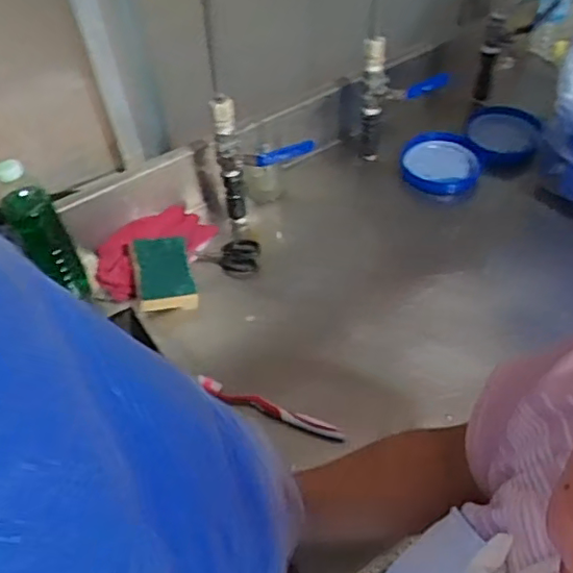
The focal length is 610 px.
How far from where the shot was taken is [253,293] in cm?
84.8

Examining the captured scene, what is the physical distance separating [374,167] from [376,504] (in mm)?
640

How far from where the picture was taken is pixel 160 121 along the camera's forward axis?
91.7cm

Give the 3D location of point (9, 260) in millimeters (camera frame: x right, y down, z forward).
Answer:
(-125, -11, 276)

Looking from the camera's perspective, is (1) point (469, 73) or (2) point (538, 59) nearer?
(1) point (469, 73)

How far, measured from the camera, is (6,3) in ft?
2.42

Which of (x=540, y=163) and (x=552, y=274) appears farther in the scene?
(x=540, y=163)

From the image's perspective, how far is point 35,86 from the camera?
825 millimetres

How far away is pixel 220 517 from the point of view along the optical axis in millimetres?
354

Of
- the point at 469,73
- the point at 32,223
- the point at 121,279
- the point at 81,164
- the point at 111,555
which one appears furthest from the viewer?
the point at 469,73

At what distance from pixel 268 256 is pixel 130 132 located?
0.28 m

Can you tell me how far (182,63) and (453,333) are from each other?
1.722ft

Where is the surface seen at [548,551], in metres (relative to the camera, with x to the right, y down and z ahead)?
(0.118, 0.119, 0.276)

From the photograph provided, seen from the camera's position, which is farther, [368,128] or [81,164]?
[368,128]

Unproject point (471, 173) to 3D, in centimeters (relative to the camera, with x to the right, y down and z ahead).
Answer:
(29.2, -17.9, 96.9)

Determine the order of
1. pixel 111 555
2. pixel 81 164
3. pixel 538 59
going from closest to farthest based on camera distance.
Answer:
pixel 111 555 → pixel 81 164 → pixel 538 59

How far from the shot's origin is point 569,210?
890 millimetres

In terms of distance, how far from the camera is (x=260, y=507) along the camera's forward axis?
410 millimetres

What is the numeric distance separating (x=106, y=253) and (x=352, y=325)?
1.185 ft

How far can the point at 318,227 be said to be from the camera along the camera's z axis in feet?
3.02

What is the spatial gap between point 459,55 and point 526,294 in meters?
0.46

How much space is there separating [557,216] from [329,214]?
1.084ft

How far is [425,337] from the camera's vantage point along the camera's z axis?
2.598 feet
